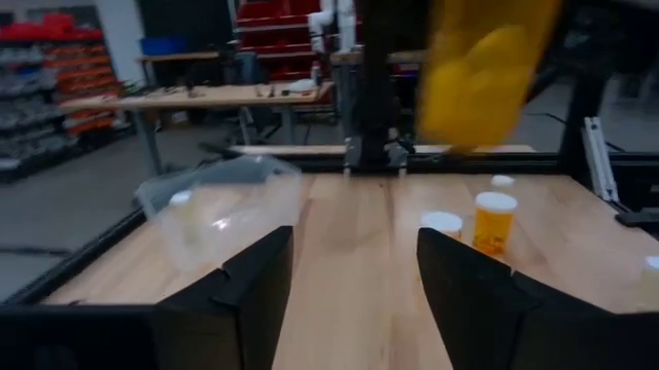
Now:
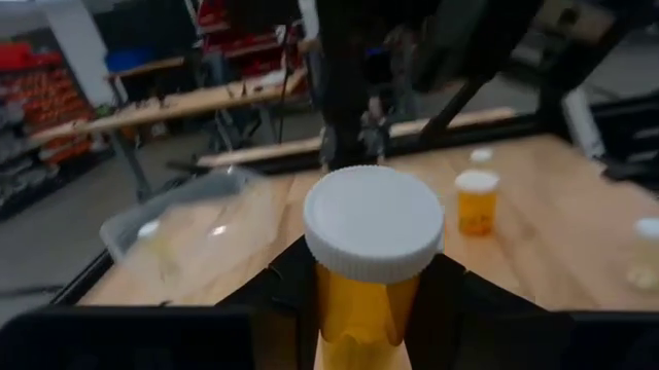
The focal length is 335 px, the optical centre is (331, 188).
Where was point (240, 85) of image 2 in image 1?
[268, 87]
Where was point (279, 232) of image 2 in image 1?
[299, 222]
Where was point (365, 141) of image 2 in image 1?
[389, 153]
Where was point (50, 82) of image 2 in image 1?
[86, 56]
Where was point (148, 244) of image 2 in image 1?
[176, 211]
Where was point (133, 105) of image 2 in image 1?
[162, 89]
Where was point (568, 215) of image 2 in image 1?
[578, 249]
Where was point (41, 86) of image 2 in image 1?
[77, 59]
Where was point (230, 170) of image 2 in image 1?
[259, 158]
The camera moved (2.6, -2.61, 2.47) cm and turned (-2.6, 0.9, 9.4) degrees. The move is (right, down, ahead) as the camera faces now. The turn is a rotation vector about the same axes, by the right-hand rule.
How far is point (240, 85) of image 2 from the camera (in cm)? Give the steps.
In image 1: (268, 87)
Lens distortion: small
With the camera's turn undone = (268, 87) rotated by (2.6, -0.9, -9.4) degrees = (244, 82)
Parallax in x = 244 - 240 = 4 px, too small to triangulate
Depth by eye ≈ 242.4 cm
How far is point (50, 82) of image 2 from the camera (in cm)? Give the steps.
In image 1: (86, 56)
Lens distortion: small
With the camera's turn undone = (86, 56) rotated by (2.6, -0.9, -9.4) degrees = (54, 80)
Parallax in x = 54 - 50 = 4 px, too small to triangulate
Depth by eye ≈ 381.6 cm
